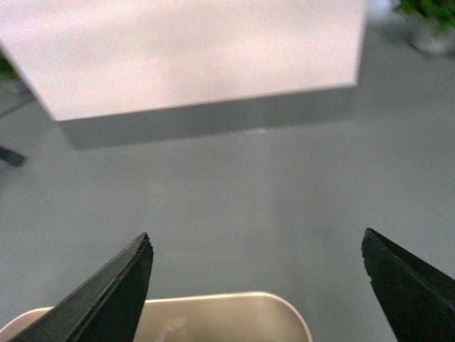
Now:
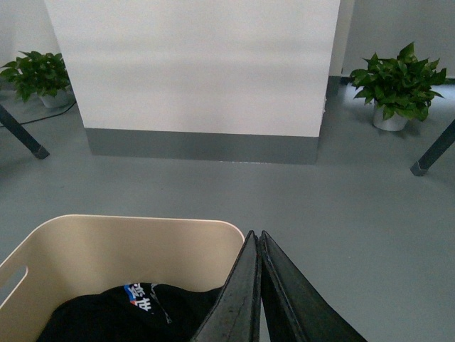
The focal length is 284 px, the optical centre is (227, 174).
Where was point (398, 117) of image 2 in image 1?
[454, 31]
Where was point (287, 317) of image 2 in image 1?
on the gripper
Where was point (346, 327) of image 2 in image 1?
on the gripper
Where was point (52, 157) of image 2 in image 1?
[30, 160]
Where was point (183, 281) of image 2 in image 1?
out of view
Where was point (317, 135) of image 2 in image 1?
[353, 81]
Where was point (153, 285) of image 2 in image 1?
out of view
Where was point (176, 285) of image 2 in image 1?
out of view
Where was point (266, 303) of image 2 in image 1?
on the gripper
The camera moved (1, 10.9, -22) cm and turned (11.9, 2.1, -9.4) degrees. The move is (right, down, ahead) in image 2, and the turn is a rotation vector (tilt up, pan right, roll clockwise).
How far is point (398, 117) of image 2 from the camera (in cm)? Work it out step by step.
Match in image 1: (454, 31)
Lens distortion: small
Without the rotation = (454, 31) rotated by (-11.9, -2.1, 9.4) degrees = (438, 135)
Shift in x = 438 - 398 = 40 px
Pixels from centre = 438 - 227 = 211 px
Depth = (focal length * move right - pixels from centre * move ahead) / shift = (284 * 1 - 211 * (-22)) / 40 = (284 - (-4642)) / 40 = 4926 / 40 = 123.2 cm
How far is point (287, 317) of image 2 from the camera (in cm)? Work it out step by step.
Match in image 1: it moves with the camera, so can't triangulate
Depth by eye: about 6.5 cm
